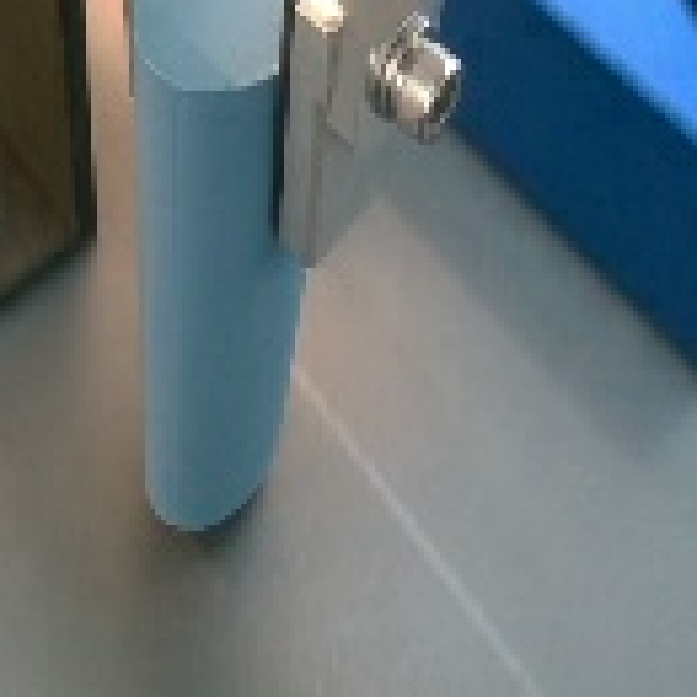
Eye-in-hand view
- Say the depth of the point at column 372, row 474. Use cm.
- 22.6 centimeters.
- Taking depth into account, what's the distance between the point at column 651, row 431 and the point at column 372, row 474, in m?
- 0.081 meters.
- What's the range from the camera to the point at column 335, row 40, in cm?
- 11.2 centimeters.
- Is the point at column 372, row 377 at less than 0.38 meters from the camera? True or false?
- True.
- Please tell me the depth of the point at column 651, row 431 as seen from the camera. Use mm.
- 249 millimeters.
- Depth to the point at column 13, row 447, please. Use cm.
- 20.7 centimeters.
